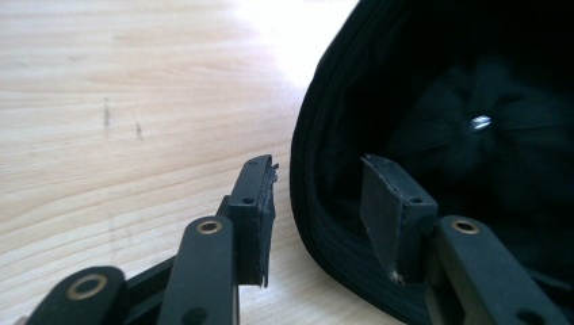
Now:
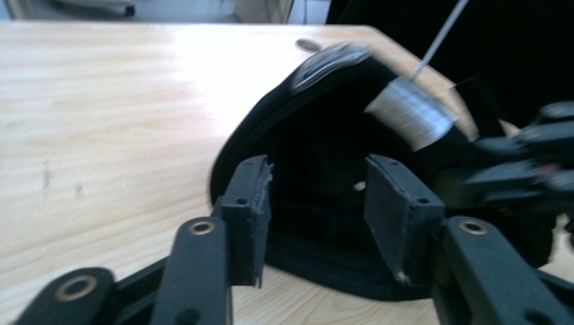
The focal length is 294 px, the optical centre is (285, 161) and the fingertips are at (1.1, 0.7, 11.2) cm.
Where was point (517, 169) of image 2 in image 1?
out of view
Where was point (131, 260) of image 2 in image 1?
[190, 215]
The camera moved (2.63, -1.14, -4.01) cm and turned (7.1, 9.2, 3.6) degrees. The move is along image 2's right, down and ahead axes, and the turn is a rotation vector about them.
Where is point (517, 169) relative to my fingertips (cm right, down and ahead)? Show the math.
Same point in image 1: out of view, so can't triangulate
Depth by eye ≈ 13.0 cm
Right of the camera = (x − centre x) × depth / focal length = (517 − 285) × 13.0 / 294 = 10.3 cm
Down from the camera = (y − centre y) × depth / focal length = (169 − 161) × 13.0 / 294 = 0.4 cm
From the fingertips = (right, down, depth) − fingertips = (10.3, 0.4, 13.0) − (1.1, 0.7, 11.2) = (9.2, -0.3, 1.8) cm
Between the fingers? no
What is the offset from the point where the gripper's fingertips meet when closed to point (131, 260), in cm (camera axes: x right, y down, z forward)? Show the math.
Same point in image 1: (190, 215)
Lens distortion: small
With the camera's turn undone = (190, 215) rotated by (-7.1, -9.2, -3.6) degrees = (135, 267)
Shift in y = 267 − 260 = 7 px, too small to triangulate
Depth by eye ≈ 20.3 cm
Right of the camera = (x − centre x) × depth / focal length = (131 − 285) × 20.3 / 294 = -10.6 cm
Down from the camera = (y − centre y) × depth / focal length = (260 − 161) × 20.3 / 294 = 6.8 cm
From the fingertips = (right, down, depth) − fingertips = (-10.6, 6.8, 20.3) − (1.1, 0.7, 11.2) = (-11.7, 6.1, 9.1) cm
Between the fingers? no
